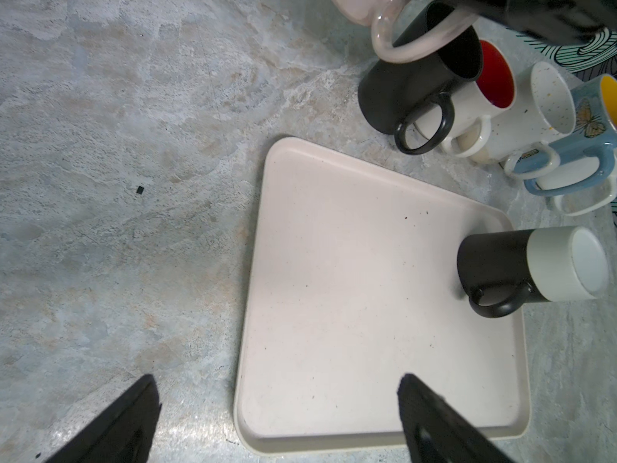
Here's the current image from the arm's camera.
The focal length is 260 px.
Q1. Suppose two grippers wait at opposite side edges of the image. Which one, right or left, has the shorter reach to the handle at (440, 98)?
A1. Right

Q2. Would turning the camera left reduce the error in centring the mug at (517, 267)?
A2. No

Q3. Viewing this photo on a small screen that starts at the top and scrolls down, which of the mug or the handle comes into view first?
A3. The handle

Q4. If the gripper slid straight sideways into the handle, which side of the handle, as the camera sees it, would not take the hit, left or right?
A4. Right

